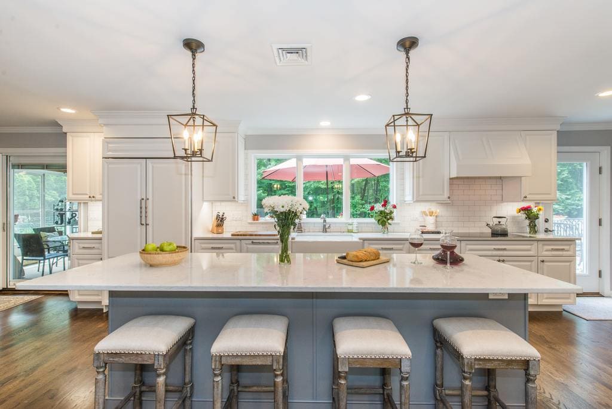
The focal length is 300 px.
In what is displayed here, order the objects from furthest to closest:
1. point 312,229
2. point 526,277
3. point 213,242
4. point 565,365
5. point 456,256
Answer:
point 312,229 → point 213,242 → point 565,365 → point 456,256 → point 526,277

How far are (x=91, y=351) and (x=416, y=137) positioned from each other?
3382mm

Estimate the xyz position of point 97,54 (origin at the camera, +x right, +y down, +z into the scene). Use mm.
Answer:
(-1571, -1133, 2256)

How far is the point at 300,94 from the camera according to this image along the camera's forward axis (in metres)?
3.08

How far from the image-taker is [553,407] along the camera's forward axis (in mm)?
2027

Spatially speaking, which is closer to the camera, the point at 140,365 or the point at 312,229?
the point at 140,365

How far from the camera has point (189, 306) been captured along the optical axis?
196cm

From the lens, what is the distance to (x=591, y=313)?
12.0 feet

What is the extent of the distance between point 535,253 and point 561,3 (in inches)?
119

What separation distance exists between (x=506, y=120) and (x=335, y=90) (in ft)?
8.28

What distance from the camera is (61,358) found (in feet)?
8.75

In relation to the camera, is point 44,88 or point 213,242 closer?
point 44,88

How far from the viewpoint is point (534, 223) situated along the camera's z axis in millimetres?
4066

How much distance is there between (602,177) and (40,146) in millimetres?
8278

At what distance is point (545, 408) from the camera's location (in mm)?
2014

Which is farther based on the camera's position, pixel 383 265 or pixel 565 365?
pixel 565 365

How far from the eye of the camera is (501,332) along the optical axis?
1614mm

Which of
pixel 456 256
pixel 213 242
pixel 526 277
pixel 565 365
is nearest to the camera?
pixel 526 277

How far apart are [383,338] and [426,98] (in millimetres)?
2620

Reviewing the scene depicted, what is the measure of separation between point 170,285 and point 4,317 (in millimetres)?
3633

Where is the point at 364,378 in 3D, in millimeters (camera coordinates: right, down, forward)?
(376, 1111, 1908)

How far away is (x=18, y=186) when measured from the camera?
15.3ft

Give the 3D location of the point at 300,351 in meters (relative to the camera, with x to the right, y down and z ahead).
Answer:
(-0.03, 0.95, 1.94)
